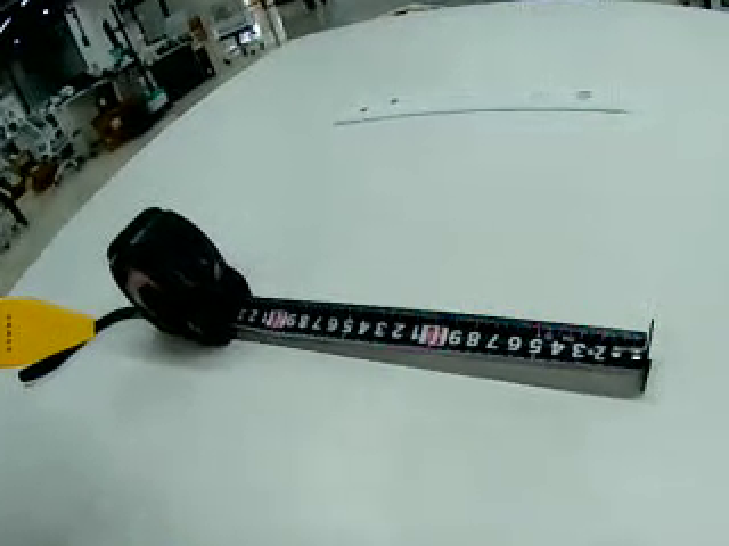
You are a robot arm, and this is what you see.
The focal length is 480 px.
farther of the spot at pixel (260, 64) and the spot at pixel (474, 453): spot at pixel (260, 64)
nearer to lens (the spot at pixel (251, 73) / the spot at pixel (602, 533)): spot at pixel (602, 533)
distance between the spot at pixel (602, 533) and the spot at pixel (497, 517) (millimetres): 42
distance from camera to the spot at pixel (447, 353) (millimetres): 221
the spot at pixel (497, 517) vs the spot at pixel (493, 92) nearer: spot at pixel (497, 517)
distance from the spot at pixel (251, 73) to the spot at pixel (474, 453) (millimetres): 913
